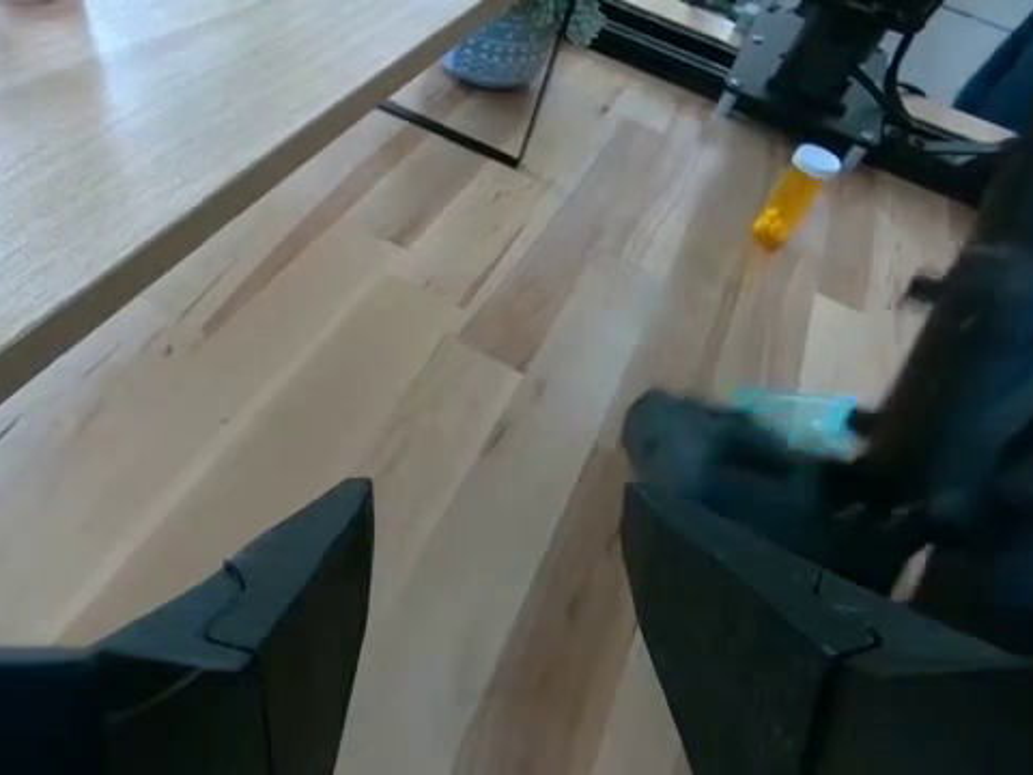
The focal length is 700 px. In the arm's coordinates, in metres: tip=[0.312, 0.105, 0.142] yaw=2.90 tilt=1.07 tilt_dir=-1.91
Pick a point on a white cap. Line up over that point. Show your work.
White cap: at (814, 160)
Spot straight below the gripper: (393, 761)
Offset right in the picture ≈ 0.228 m
Offset up in the picture ≈ 0.322 m
Picture right, in the arm's axes = (cos(yaw), sin(yaw)) = (cos(2.90), sin(2.90)) = (-0.971, 0.239)
Picture up, in the arm's axes = (-sin(yaw), cos(yaw)) = (-0.239, -0.971)
Move = offset right · picture right + offset up · picture up = 0.228 · (-0.971, 0.239) + 0.322 · (-0.239, -0.971) = (-0.298, -0.258) m
Goal = tip + move = (0.312, 0.105) + (-0.298, -0.258) = (0.014, -0.153) m
Distance to move = √((-0.298)² + (-0.258)²) = 0.394 m
Lined up to begin with (within 0.02 m)? 0.394 ≥ 0.02, so no
